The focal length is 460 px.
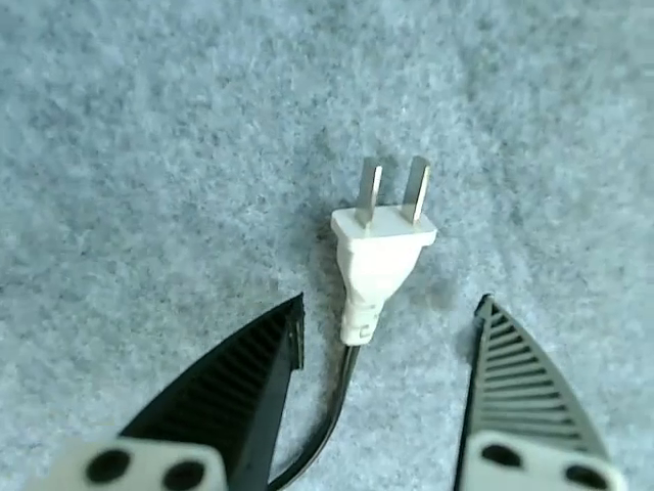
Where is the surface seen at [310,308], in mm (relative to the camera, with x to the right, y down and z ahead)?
(-5, 18, 131)

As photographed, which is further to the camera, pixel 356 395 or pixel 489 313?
pixel 356 395

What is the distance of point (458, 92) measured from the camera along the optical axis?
0.345 feet

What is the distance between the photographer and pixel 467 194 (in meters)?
0.12

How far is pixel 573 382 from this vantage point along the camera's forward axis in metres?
0.14

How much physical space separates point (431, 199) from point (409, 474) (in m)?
0.10

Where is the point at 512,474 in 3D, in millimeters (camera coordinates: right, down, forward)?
(28, 35, 71)

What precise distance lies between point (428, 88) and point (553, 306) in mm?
69

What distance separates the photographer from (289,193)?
0.12m

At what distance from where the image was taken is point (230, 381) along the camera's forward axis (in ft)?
0.32

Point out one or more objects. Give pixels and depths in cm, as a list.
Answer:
- white two-prong plug [378, 256]: 10.6 cm

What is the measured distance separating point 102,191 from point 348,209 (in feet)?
0.21

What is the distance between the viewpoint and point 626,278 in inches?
4.81

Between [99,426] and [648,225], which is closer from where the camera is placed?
[648,225]

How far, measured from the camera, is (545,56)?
101 mm

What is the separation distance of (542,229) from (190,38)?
96mm

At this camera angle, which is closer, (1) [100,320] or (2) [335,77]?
(2) [335,77]

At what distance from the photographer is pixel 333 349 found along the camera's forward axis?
0.14 m
